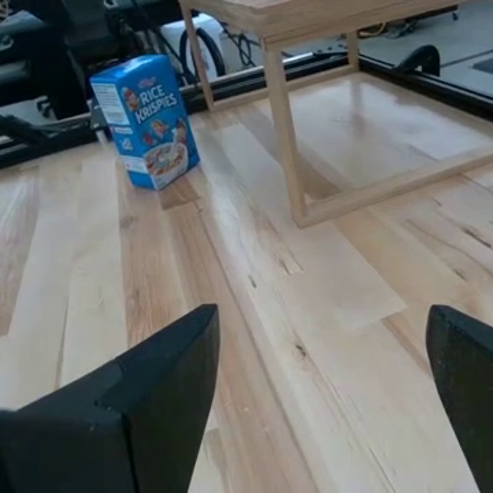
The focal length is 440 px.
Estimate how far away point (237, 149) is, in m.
0.547
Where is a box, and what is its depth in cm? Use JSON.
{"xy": [137, 95], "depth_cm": 43.9}
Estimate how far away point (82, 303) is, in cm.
34.6
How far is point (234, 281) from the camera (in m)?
0.334
